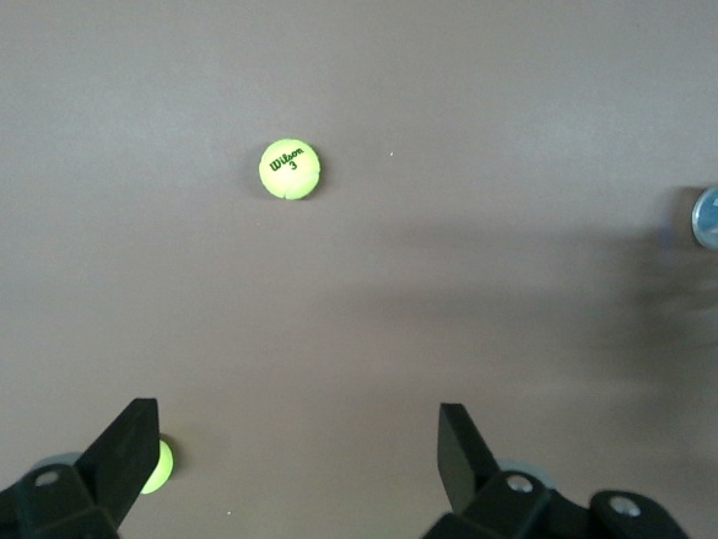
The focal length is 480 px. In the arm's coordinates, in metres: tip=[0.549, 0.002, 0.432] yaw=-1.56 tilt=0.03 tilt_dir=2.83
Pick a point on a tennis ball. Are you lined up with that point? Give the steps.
Tennis ball: pixel (289, 163)
Spot straight below the gripper: (324, 259)
Gap right in the image ≈ -0.035 m
Gap up in the image ≈ 0.115 m
Image right, in the arm's axes = (cos(yaw), sin(yaw)) = (cos(-1.56), sin(-1.56)) = (0.011, -1.000)
Image up, in the arm's axes = (-sin(yaw), cos(yaw)) = (1.000, 0.011)
Move = gap right · image right + gap up · image up = -0.035 · (0.011, -1.000) + 0.115 · (1.000, 0.011) = (0.115, 0.036) m
Target = tip + move = (0.549, 0.002) + (0.115, 0.036) = (0.664, 0.038) m
Length of the move = √(0.115² + 0.036²) = 0.121 m
Lined up (within 0.02 m)? 0.121 ≥ 0.02, so no
